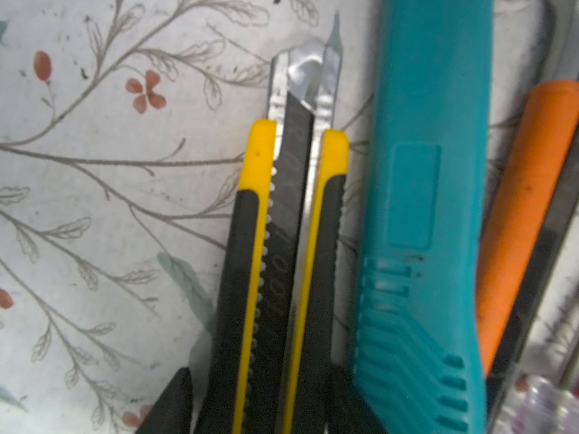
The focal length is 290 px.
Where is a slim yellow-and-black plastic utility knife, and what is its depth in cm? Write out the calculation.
Position in the image: (259, 432)
Opposite edges: (228, 238), (335, 257)
Span in pixels = √((335 − 228)² + (257 − 238)²) = 109 px
Actual span ≈ 3.0 cm
Depth = focal length × actual span / span in pixels = 290 × 3.0 / 109 = 8.0 cm
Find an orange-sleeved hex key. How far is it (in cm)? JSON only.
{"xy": [557, 98], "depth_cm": 8.0}
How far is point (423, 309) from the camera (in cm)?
7.4
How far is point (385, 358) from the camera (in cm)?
7.8
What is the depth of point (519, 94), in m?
0.088
